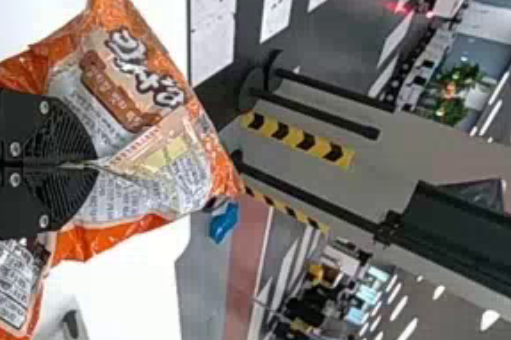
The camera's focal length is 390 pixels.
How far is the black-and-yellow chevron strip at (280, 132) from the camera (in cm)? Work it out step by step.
Real size ~ 78.2 cm
Endpoints: (242, 117), (351, 160)
Apparent size = sqrt((351 - 242)**2 + (160 - 117)**2) = 117 px
Depth = focal length * real size / apparent size = 390 * 78.2 / 117 = 260.7 cm
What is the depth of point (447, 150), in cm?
249.4
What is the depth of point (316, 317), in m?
9.15
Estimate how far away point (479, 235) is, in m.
1.44
